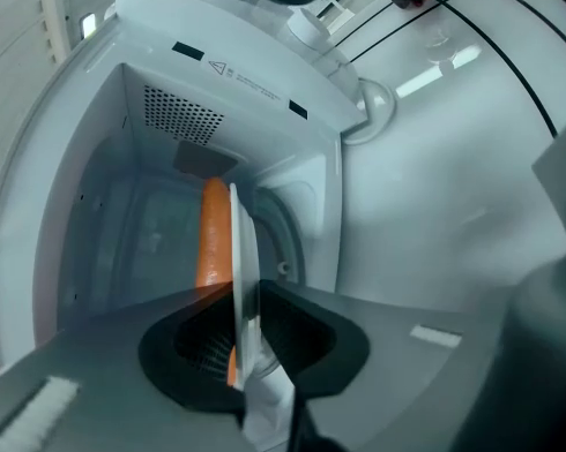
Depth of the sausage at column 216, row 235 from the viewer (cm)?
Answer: 11.6cm
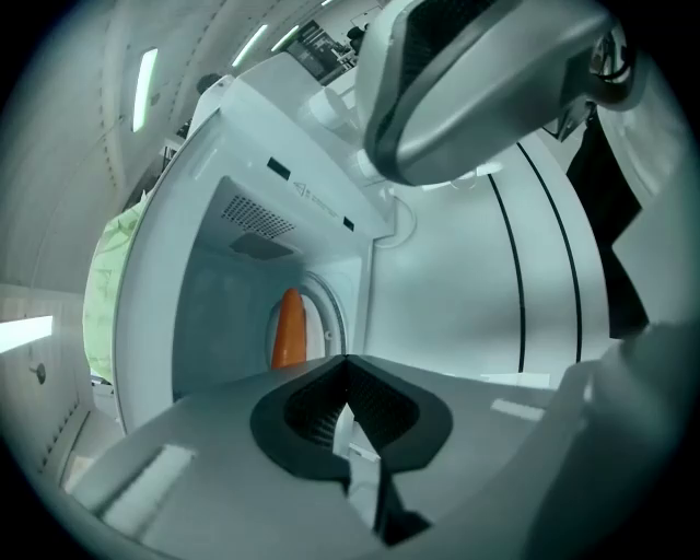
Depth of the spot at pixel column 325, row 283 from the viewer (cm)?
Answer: 24.5cm
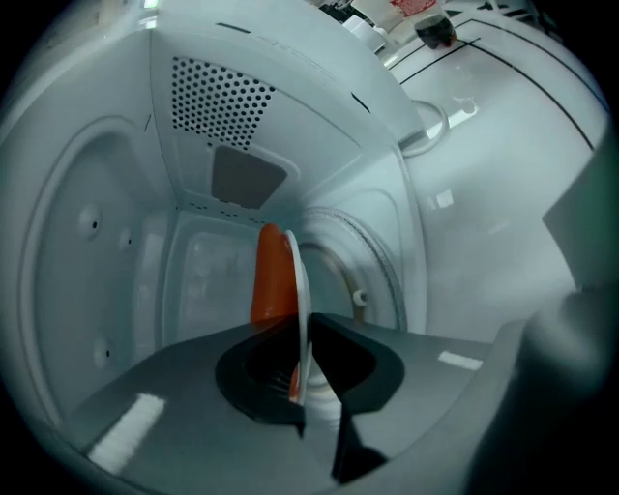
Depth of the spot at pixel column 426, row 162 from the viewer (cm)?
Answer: 11.1cm
